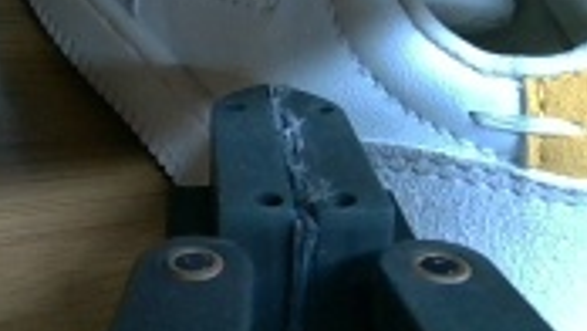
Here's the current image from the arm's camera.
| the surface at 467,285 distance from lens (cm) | 7.2 |
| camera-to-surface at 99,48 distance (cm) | 13.1 |
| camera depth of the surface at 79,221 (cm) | 12.3 |
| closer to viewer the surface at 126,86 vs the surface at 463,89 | surface at 463,89 |
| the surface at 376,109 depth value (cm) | 11.1 |
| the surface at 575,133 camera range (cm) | 12.1 |
